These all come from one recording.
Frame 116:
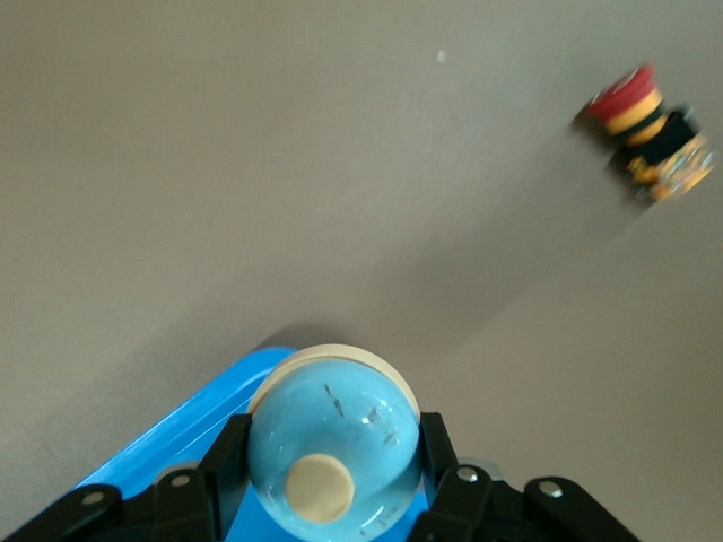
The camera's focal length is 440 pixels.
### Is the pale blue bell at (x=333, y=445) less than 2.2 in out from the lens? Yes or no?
no

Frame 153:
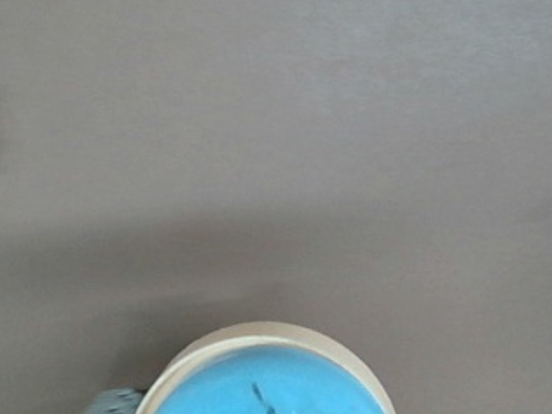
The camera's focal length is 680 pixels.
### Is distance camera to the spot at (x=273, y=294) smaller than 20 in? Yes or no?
yes

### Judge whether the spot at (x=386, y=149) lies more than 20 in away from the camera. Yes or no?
no

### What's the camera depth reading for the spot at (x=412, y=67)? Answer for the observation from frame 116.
11.0 in

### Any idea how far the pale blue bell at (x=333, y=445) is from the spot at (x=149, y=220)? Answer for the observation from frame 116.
8.1 in

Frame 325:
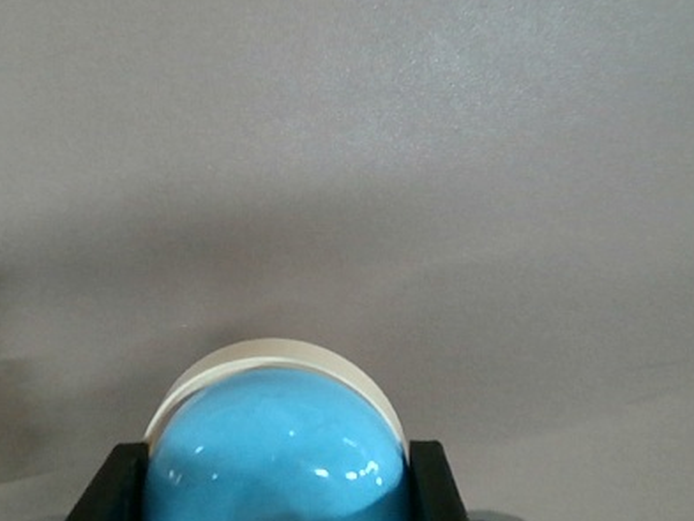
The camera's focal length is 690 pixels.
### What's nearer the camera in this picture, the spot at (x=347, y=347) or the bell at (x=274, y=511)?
the bell at (x=274, y=511)

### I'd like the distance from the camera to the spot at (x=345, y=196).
9.1 in

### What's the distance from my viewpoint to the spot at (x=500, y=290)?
9.4 in

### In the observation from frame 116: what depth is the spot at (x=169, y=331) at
10.7 in

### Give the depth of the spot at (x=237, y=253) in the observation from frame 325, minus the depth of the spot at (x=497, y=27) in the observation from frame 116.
-1.9 in

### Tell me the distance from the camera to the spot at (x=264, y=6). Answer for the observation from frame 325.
8.7 in

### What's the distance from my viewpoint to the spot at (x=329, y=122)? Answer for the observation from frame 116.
10.9 in

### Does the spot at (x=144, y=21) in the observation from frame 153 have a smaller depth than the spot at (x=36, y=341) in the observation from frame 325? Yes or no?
no

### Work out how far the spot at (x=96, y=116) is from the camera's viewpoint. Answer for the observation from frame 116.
10.4 in

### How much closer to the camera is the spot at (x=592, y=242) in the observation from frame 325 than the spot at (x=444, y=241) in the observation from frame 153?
3.4 in

